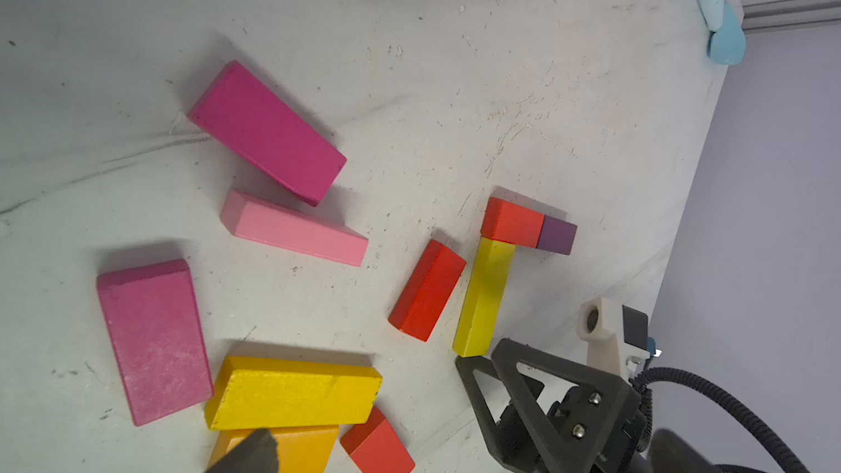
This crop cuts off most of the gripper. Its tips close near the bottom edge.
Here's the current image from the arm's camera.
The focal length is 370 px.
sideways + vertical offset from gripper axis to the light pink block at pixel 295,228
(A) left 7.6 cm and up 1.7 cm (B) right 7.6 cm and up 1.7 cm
A
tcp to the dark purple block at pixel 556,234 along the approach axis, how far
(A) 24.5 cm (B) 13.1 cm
A
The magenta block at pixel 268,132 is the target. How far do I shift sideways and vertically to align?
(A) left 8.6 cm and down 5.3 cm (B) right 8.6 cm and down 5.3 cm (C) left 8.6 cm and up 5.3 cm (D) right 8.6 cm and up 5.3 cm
C
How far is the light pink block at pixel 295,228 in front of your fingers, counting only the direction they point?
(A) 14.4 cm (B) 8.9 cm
B
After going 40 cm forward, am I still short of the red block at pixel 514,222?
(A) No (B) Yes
A
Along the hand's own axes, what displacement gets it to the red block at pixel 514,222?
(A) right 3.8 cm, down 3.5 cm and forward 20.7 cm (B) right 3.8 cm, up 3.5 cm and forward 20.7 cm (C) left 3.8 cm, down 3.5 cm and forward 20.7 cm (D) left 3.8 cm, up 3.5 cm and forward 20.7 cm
A
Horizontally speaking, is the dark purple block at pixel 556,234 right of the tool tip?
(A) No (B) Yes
B
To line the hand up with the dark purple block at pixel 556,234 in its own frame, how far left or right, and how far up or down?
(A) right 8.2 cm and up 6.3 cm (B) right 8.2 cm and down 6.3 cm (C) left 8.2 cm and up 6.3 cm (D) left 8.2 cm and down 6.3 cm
B
